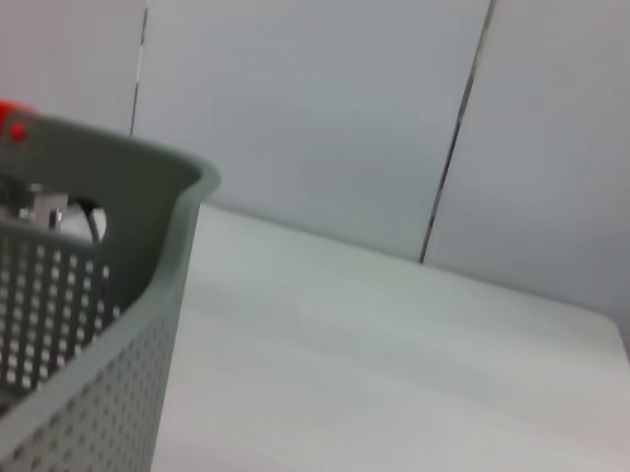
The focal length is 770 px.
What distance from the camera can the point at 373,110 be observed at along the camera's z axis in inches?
34.57

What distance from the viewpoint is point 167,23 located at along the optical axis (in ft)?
2.970

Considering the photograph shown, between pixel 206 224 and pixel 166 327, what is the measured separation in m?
0.521

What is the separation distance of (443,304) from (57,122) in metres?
0.490

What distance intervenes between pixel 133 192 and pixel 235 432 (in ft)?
0.628

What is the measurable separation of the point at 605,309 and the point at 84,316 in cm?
63.8

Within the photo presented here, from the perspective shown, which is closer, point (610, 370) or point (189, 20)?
point (610, 370)

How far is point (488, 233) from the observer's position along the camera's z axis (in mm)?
887

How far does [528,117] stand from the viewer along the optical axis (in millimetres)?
844

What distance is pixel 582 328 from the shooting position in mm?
814

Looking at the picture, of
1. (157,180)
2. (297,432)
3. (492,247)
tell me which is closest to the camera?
(157,180)

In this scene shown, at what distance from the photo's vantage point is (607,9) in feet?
2.627

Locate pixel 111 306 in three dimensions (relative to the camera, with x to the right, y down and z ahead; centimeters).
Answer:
(-11.3, 4.0, 42.6)

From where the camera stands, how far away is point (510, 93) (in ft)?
2.763

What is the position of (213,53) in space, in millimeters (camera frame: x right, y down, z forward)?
(-119, -214, 903)

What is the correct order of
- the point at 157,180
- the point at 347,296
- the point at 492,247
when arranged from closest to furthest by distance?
the point at 157,180
the point at 347,296
the point at 492,247

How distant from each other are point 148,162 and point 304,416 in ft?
0.772

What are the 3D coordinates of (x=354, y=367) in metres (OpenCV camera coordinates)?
(0.032, 0.107, 0.627)

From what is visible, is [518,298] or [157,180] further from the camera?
[518,298]

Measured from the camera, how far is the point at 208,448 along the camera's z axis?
48.7cm

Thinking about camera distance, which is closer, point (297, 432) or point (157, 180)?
point (157, 180)

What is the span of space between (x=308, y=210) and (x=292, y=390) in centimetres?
38.3

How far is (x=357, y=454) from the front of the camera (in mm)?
514
